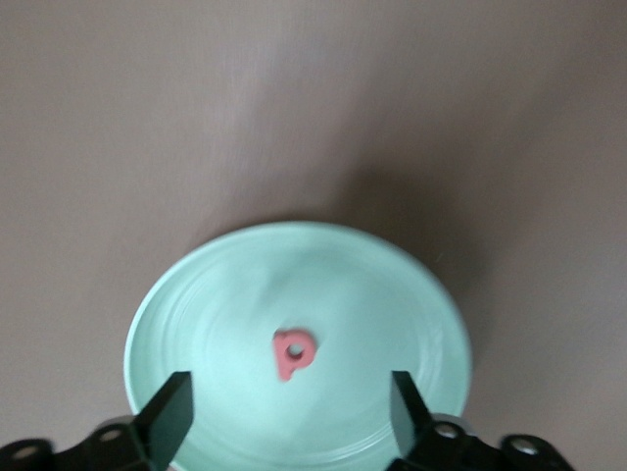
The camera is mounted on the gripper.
Input: What's the range from the camera to the green plate at x=197, y=295? Round it.
Output: 22 centimetres.
Input: Point x=162, y=117 or point x=61, y=404, which one's closer?
Output: Point x=162, y=117.
Input: How far is it from the green plate at x=197, y=295 over to point x=496, y=212? Round it.
Output: 18 centimetres.
Input: Distance of point x=445, y=322 from the lens? Round it.
Output: 21 centimetres.
